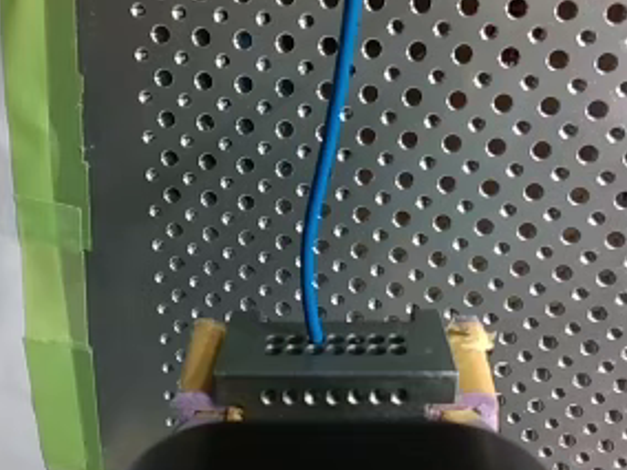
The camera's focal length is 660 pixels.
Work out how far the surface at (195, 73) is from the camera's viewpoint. 31.0 cm
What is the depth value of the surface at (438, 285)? 33.8 cm
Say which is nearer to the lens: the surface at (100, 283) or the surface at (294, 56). The surface at (294, 56)
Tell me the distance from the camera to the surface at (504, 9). 27.0 cm
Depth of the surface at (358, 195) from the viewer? 32.8 cm
